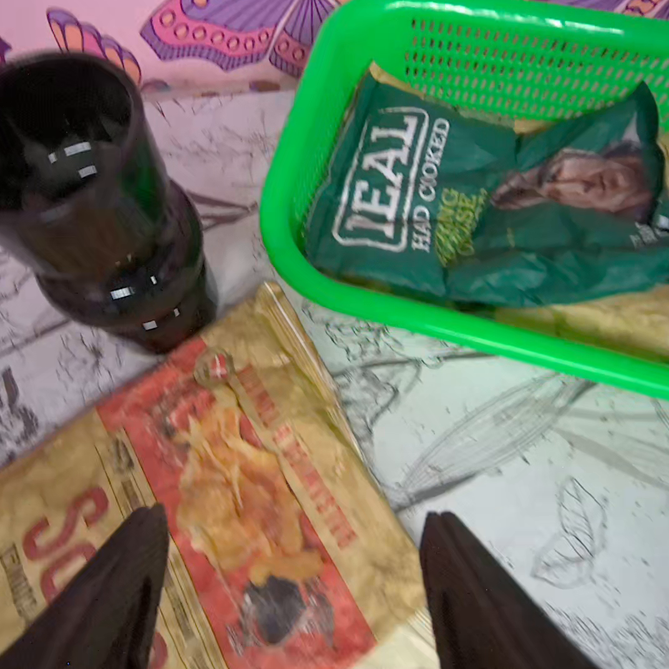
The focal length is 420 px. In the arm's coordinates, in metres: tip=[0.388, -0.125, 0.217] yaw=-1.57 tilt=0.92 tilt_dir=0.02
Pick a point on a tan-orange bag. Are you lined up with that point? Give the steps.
Tan-orange bag: pixel (234, 479)
Spot straight below the gripper: (302, 518)
Gap right in the picture ≈ -0.045 m
Gap up in the picture ≈ 0.021 m
Picture right, in the arm's axes = (cos(yaw), sin(yaw)) = (cos(-1.57), sin(-1.57)) = (0.001, -1.000)
Picture up, in the arm's axes = (-sin(yaw), cos(yaw)) = (1.000, 0.001)
Move = gap right * picture right + gap up * picture up = -0.045 * (0.001, -1.000) + 0.021 * (1.000, 0.001) = (0.021, 0.045) m
Goal = tip + move = (0.388, -0.125) + (0.021, 0.045) = (0.409, -0.080) m
Length of the move = sqrt(0.021^2 + 0.045^2) = 0.050 m
Lined up (within 0.02 m)? 0.050 >= 0.02, so no
